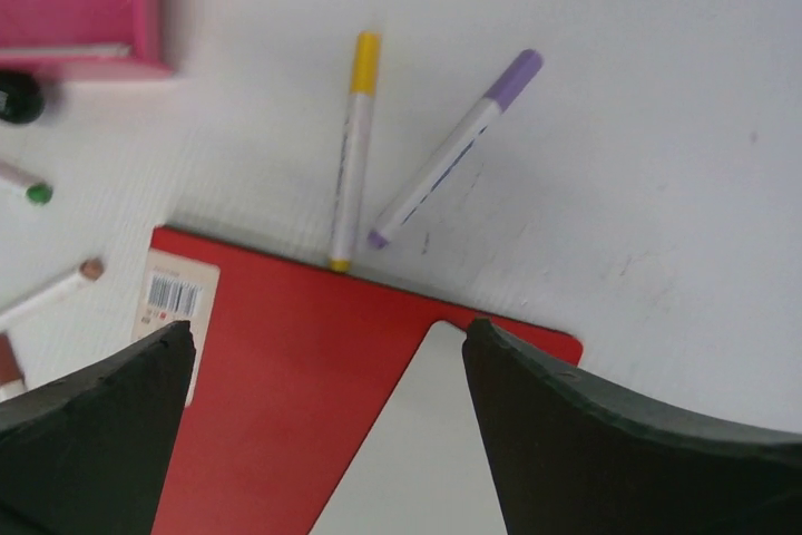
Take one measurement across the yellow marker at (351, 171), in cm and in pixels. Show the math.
Real size ~ 12.3 cm
Endpoints: (339, 271), (369, 31)
Size in the image = sqrt((369 - 339)**2 + (271 - 31)**2) = 242 px
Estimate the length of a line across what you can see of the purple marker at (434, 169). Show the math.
Real size ~ 12.4 cm
Endpoints: (370, 243), (537, 54)
Size in the image = sqrt((537 - 370)**2 + (243 - 54)**2) = 252 px
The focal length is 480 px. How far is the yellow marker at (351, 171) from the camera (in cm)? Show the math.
Distance = focal length * real size / size in the image = 480 * 12.3 / 242 = 24.4 cm
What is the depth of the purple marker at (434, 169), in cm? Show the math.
Distance = focal length * real size / size in the image = 480 * 12.4 / 252 = 23.6 cm
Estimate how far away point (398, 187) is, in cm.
25.5
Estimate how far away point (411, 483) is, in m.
0.26
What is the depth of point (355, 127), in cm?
24.9
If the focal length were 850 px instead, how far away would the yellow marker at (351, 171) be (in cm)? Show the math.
Distance = focal length * real size / size in the image = 850 * 12.3 / 242 = 43.2 cm
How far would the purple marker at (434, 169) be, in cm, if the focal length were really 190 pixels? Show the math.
Distance = focal length * real size / size in the image = 190 * 12.4 / 252 = 9.3 cm
